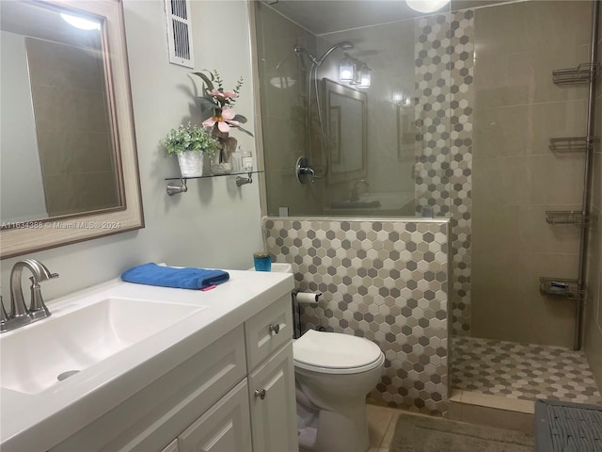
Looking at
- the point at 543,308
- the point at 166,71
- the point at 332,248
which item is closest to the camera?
the point at 166,71

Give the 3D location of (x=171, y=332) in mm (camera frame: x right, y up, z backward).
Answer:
(-311, -257, -1057)

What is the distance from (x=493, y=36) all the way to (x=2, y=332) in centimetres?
295

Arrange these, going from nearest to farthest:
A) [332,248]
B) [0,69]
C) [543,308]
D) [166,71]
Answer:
[0,69], [166,71], [332,248], [543,308]

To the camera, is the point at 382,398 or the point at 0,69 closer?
the point at 0,69

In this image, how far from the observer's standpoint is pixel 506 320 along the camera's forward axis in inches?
116

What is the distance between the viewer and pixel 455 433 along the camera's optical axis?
213 cm

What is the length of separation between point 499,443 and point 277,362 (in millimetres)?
1253

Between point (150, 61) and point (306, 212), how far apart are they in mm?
1160

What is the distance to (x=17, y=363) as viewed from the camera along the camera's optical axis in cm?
112

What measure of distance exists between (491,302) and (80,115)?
268 centimetres

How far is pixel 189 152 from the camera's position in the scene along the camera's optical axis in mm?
1771

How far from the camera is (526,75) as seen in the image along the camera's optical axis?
2.71 meters

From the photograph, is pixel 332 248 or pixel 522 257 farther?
pixel 522 257

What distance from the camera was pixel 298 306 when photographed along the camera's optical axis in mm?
2500

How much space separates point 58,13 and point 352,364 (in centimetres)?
167

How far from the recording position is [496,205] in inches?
113

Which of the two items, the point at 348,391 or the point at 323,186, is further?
the point at 323,186

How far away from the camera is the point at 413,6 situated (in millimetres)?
2389

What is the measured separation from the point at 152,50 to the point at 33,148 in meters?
0.66

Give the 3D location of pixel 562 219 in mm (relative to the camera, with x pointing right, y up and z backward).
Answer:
(1623, 38, -2723)

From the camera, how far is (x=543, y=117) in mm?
2697

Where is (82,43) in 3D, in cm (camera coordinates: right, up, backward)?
(-72, 60, -145)
